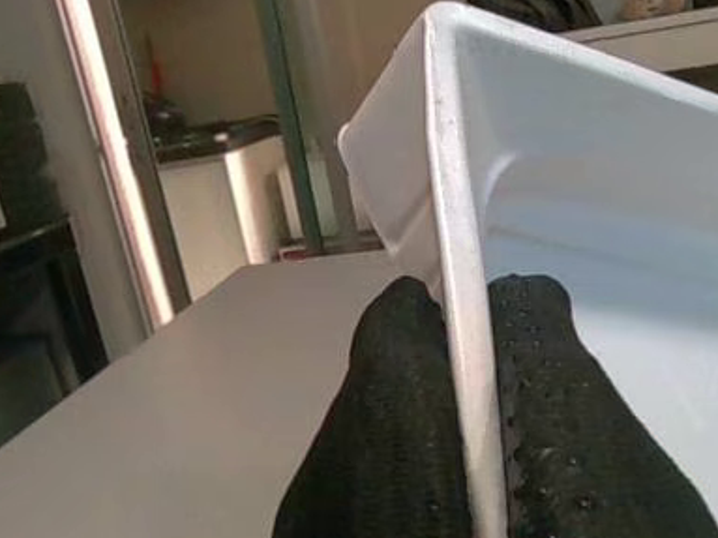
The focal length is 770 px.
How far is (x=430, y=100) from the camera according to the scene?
0.291 feet

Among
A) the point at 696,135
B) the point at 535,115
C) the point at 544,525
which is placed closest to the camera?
the point at 544,525

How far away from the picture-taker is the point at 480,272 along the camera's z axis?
0.250 ft

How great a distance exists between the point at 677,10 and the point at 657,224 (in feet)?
4.131

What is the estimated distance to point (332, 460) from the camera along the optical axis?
0.065 meters

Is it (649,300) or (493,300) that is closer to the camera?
(493,300)

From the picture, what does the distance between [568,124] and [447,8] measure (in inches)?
1.16

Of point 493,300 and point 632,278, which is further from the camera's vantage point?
point 632,278

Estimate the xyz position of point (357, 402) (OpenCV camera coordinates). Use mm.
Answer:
(0, 12, 68)

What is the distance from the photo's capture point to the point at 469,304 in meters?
0.073

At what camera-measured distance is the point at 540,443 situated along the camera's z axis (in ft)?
0.201

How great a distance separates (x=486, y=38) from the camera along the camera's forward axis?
105mm

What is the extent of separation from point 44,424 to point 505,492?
528 millimetres

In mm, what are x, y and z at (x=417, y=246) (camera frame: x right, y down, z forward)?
(8, -3, 99)

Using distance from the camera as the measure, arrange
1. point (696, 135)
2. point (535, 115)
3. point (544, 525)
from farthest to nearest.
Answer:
point (696, 135) > point (535, 115) > point (544, 525)

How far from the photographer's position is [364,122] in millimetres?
111

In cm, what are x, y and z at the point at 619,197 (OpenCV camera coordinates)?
(4.6, -1.3, 13.2)

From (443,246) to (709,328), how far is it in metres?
0.101

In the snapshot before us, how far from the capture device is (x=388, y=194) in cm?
10.6

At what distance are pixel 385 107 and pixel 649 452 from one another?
0.200ft

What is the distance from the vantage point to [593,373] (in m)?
0.068

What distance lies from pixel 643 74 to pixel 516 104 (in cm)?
3.7
